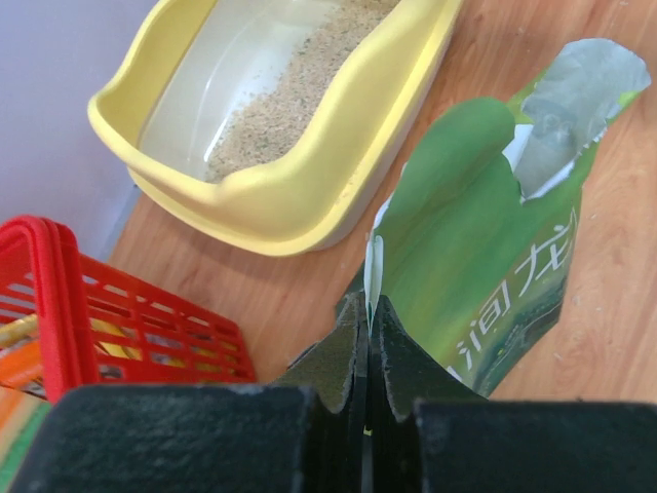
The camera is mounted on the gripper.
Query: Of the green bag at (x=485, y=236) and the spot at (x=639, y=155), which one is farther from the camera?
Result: The spot at (x=639, y=155).
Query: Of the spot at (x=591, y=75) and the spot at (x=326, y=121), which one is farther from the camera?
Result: The spot at (x=326, y=121).
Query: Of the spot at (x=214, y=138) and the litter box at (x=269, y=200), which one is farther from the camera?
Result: The spot at (x=214, y=138).
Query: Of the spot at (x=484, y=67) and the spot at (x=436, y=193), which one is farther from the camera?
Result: The spot at (x=484, y=67).
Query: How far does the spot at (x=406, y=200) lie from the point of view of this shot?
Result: 142 mm.
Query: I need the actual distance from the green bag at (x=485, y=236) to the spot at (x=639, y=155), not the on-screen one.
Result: 294 mm.
